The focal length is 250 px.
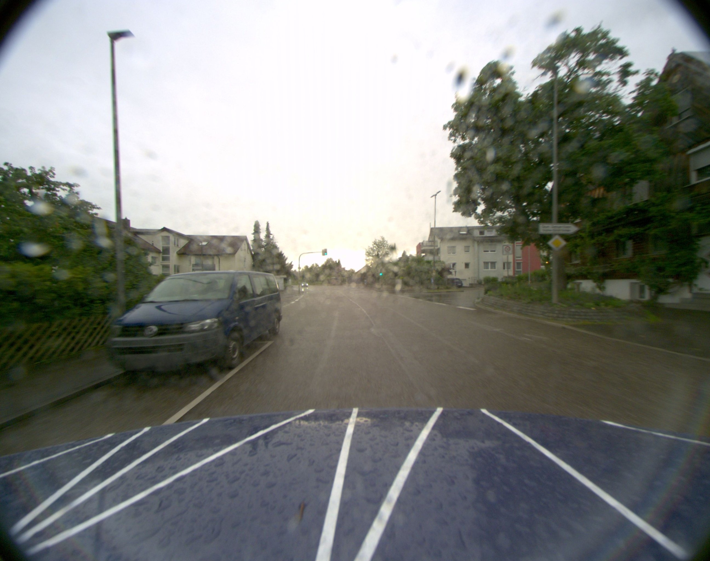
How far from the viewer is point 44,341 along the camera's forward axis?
555 cm

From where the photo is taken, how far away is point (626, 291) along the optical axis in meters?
12.2

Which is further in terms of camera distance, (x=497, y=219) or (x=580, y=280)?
(x=580, y=280)

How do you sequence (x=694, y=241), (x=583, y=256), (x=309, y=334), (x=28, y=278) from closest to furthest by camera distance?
(x=28, y=278), (x=309, y=334), (x=694, y=241), (x=583, y=256)

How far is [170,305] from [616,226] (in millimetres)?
17898

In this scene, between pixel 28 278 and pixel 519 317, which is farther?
pixel 519 317

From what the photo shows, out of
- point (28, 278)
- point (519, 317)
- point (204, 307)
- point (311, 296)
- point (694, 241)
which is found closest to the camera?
point (204, 307)

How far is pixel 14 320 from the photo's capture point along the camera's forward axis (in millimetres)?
4962

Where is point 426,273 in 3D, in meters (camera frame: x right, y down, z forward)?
(10.16, -1.46, 36.04)

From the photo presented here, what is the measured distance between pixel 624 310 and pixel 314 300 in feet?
66.9

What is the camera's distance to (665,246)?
32.4 feet

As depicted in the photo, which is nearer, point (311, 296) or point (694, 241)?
point (694, 241)

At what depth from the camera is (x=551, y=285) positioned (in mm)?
11230

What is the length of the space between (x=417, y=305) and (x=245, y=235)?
1458 inches

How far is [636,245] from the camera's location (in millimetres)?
11524

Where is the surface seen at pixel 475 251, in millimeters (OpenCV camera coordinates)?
(19730, -5335, 41259)

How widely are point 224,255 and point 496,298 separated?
3708 cm

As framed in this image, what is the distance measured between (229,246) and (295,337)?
119ft

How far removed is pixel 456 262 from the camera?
4203cm

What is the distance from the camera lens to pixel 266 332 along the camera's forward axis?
22.0ft

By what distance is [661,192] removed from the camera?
34.2ft

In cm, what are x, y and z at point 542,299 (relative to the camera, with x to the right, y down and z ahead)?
(752, 65, 1009)

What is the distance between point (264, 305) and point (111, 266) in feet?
14.7
